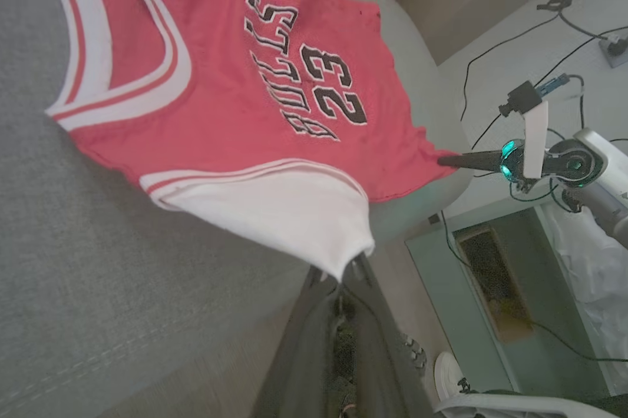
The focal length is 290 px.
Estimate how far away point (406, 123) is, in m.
0.419
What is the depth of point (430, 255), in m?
1.063
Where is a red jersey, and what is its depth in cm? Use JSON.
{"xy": [226, 136], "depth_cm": 19.5}
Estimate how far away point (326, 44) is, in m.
0.333
